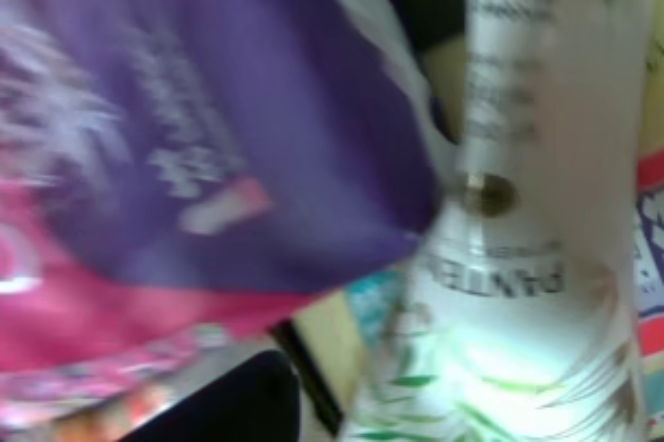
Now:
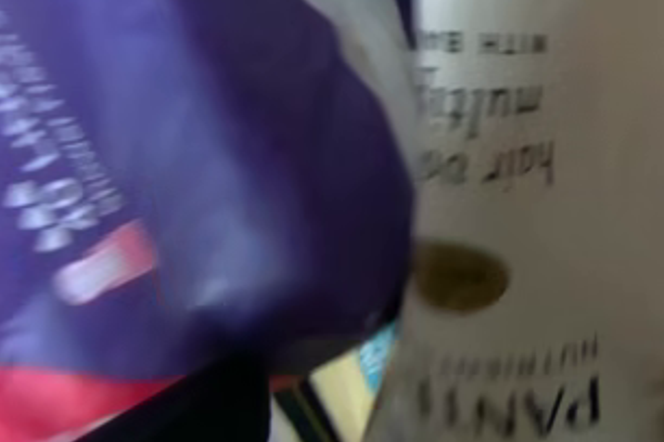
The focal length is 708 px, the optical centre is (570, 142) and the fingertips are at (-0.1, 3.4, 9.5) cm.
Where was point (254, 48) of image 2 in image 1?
[338, 64]
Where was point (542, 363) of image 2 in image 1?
[529, 251]
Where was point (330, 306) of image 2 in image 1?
[385, 234]
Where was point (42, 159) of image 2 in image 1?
[184, 133]
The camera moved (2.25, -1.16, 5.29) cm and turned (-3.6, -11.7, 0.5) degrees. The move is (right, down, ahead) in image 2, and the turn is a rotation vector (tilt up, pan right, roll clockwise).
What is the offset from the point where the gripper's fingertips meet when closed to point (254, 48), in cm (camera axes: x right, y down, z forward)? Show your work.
In image 1: (338, 64)
Lens distortion: small
Corrected for the turn = (338, 64) rotated by (3.6, 11.7, -0.5) degrees = (488, 24)
Shift in x = 488 - 254 = 234 px
Pixels from centre = 488 - 570 = -82 px
Depth = (focal length * move right - pixels from centre * move ahead) / shift = (708 * 2.25 - (-82) * 5.29) / 234 = (1593 - (-433.78)) / 234 = 2026.78 / 234 = 8.7 cm
Right of the camera = (x - centre x) * depth / focal length = (254 - 570) * 8.7 / 708 = -3.9 cm
Down from the camera = (y - centre y) * depth / focal length = (48 - 142) * 8.7 / 708 = -1.2 cm
From the fingertips = (right, down, depth) - fingertips = (-3.9, -1.2, 8.7) - (-0.1, 3.4, 9.5) = (-3.8, -4.6, -0.8) cm
Between the fingers? no
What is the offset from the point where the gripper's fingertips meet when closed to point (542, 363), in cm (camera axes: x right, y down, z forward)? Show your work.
In image 1: (529, 251)
Lens distortion: small
Corrected for the turn = (529, 251) rotated by (3.6, 11.7, -0.5) degrees = (675, 206)
Shift in y = 206 - 363 = -157 px
Pixels from centre = 206 - 142 = 64 px
Depth = (focal length * move down - pixels from centre * move ahead) / shift = (708 * (-1.16) - 64 * 5.29) / (-157) = (-821.28 - 338.56) / (-157) = -1159.84 / (-157) = 7.4 cm
Right of the camera = (x - centre x) * depth / focal length = (542 - 570) * 7.4 / 708 = -0.3 cm
Down from the camera = (y - centre y) * depth / focal length = (363 - 142) * 7.4 / 708 = 2.3 cm
From the fingertips = (right, down, depth) - fingertips = (-0.3, 2.3, 7.4) - (-0.1, 3.4, 9.5) = (-0.2, -1.1, -2.1) cm
Between the fingers? no
